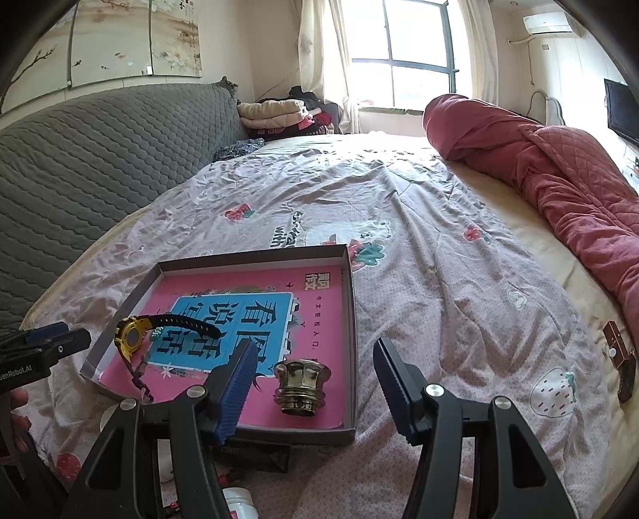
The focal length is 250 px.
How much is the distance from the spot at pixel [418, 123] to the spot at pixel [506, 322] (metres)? 2.821
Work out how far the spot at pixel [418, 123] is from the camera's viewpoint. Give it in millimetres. 2169
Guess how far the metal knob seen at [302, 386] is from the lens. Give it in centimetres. 15.1
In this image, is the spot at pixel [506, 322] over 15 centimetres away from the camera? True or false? true
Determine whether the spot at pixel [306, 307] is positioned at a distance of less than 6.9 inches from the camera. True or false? false
